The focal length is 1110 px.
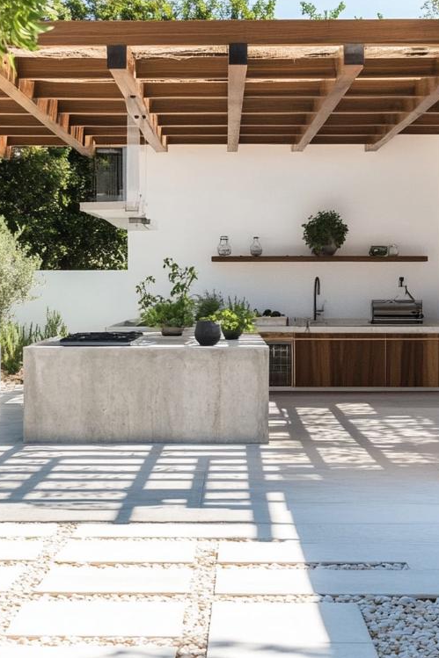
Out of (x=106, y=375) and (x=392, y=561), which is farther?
(x=106, y=375)

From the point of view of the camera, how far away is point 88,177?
21567 mm

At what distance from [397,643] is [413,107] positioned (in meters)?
6.82

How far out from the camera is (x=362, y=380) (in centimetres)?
1258

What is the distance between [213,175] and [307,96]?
11.7ft

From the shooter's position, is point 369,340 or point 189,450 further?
point 369,340

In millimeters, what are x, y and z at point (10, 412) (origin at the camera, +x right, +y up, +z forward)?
(-1986, -796, 10564)

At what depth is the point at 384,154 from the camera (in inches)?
520

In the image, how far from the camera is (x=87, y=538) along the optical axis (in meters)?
5.59

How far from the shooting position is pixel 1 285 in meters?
12.7

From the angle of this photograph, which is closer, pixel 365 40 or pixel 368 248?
pixel 365 40

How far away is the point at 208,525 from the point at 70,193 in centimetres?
1661

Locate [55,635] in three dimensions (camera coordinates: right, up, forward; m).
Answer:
(-0.59, -1.09, 4.01)

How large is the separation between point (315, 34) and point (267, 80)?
180 cm

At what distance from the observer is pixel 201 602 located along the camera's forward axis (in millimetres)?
4511

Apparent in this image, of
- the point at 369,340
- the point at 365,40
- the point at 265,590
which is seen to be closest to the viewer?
the point at 265,590

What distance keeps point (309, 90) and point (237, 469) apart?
3700 millimetres

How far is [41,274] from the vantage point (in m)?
14.7

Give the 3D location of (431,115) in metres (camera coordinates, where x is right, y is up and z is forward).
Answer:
(2.18, 2.20, 11.50)

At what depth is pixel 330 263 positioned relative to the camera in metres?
13.2

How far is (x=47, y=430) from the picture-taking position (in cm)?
866

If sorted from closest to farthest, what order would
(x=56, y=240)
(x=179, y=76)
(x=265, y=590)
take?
1. (x=265, y=590)
2. (x=179, y=76)
3. (x=56, y=240)

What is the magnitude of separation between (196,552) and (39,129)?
314 inches
